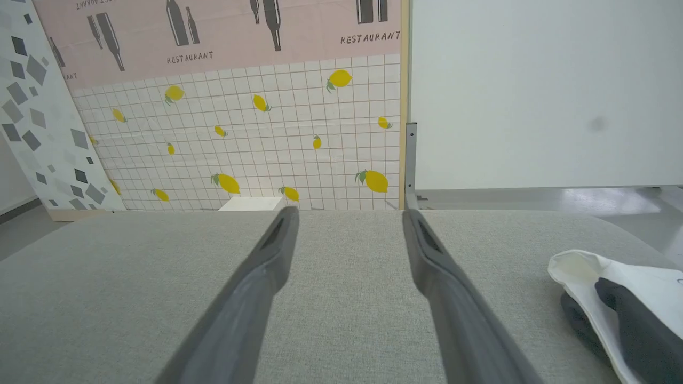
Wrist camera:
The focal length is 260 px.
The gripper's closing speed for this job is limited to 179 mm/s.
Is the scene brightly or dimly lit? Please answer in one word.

Brightly

Measure how much further back point column 475, row 188 is relative to point column 355, row 47. (Unit: cm) Format: JSON

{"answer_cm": 29}

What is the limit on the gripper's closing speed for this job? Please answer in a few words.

179 mm/s

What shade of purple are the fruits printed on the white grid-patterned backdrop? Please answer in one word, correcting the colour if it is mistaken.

Yellow

point column 554, row 223 vs point column 172, row 71, which is further away
Format: JSON

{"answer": "point column 172, row 71"}

What depth would a depth sensor at the camera report for the spot at column 629, row 304 in cm? Format: JSON

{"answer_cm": 19}

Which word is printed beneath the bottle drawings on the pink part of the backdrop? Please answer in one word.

Restaurant

